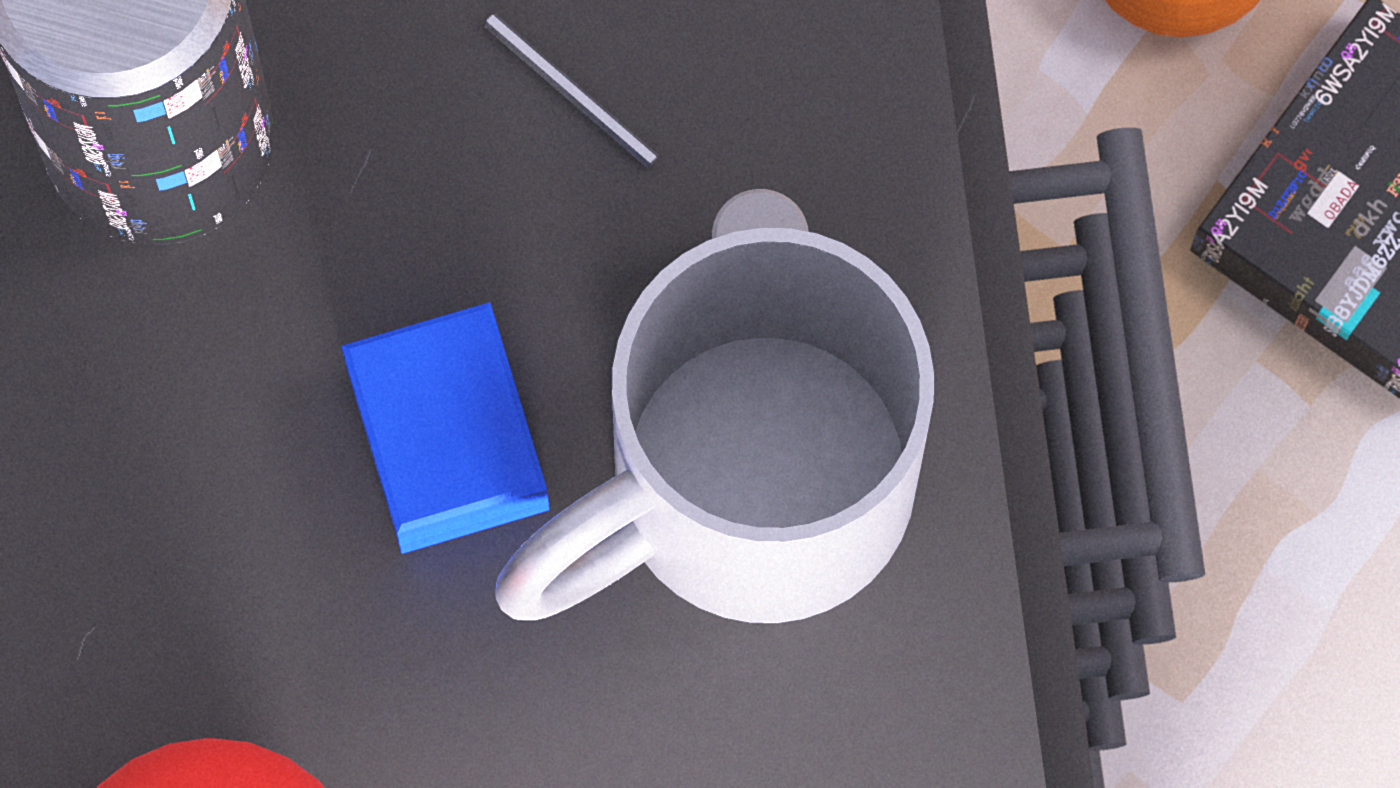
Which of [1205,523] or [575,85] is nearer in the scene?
[575,85]

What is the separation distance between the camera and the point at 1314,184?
5.833 ft

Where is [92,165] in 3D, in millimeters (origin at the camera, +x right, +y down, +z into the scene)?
(-132, -49, 1302)

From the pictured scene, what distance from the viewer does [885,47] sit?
4.532ft

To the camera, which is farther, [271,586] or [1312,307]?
[1312,307]

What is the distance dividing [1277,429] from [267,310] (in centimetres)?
50.4

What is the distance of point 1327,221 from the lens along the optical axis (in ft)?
5.825

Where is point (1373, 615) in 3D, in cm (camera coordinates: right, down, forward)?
(19.9, 6.6, 177.9)

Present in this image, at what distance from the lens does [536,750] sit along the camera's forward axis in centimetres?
134.5

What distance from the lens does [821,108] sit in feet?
4.522

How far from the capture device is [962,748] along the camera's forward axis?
4.416 ft

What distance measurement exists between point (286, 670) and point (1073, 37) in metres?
0.539

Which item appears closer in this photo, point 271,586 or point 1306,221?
point 271,586

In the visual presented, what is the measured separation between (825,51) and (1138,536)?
13.5cm

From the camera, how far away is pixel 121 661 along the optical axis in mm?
1349

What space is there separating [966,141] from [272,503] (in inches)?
7.15

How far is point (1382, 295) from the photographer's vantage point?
5.809 feet
